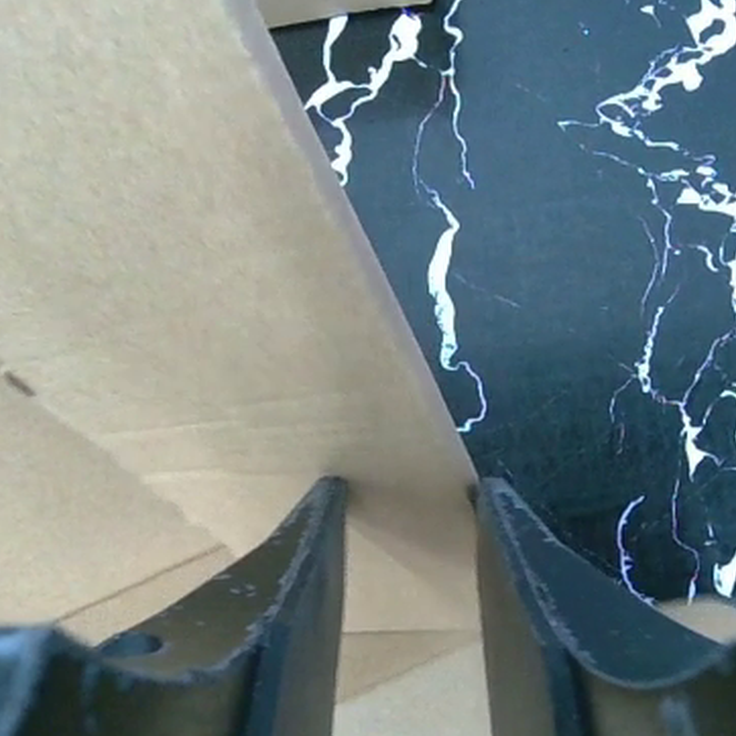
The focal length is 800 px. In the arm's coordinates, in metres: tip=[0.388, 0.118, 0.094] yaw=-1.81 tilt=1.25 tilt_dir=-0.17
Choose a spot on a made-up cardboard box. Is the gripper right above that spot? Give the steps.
Made-up cardboard box: pixel (82, 324)
Spot straight below the gripper: (433, 523)
Error right in the picture ≈ -0.052 m
Error up in the picture ≈ 0.026 m
Picture right, in the arm's axes = (cos(yaw), sin(yaw)) = (cos(-1.81), sin(-1.81)) = (-0.237, -0.972)
Picture up, in the arm's axes = (-sin(yaw), cos(yaw)) = (0.972, -0.237)
Move = error right × picture right + error up × picture up = -0.052 × (-0.237, -0.972) + 0.026 × (0.972, -0.237) = (0.038, 0.044) m
Goal = tip + move = (0.388, 0.118) + (0.038, 0.044) = (0.426, 0.162) m
Distance to move = √(0.038² + 0.044²) = 0.058 m
Lined up (within 0.02 m)? 0.058 ≥ 0.02, so no
